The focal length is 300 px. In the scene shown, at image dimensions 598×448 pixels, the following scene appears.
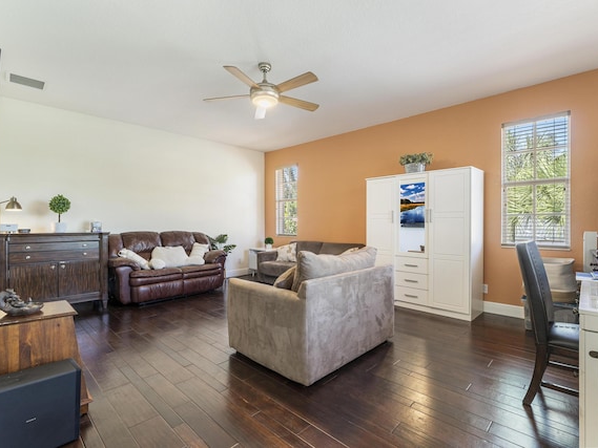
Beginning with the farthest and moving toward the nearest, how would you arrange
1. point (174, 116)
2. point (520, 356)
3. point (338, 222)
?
point (338, 222), point (174, 116), point (520, 356)

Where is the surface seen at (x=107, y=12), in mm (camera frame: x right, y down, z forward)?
(-1531, -1695, 2383)

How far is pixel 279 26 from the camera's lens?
2581 mm

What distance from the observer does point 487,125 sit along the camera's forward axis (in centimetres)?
415

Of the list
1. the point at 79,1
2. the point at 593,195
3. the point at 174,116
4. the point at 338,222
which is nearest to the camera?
the point at 79,1

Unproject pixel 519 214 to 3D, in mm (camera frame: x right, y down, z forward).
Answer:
(2828, -120, 3975)

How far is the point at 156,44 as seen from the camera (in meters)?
2.82

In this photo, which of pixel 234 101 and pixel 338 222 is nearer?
pixel 234 101

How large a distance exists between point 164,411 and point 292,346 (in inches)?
36.6

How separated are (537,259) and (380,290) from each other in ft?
4.11

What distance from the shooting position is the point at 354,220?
5.66 metres

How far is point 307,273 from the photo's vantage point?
2.34m

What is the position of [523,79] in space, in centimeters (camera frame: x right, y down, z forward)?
(263, -170, 362)

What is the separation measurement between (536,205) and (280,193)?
473 cm

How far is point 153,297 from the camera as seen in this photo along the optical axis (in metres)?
4.42

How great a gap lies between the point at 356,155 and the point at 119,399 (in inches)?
193

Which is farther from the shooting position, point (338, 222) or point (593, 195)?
point (338, 222)

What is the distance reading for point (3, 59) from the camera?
10.00ft

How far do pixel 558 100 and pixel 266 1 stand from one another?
141 inches

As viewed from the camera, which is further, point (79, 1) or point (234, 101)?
point (234, 101)

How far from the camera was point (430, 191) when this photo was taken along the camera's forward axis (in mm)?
4171

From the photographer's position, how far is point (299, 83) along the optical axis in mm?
2853

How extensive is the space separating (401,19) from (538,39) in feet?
4.47
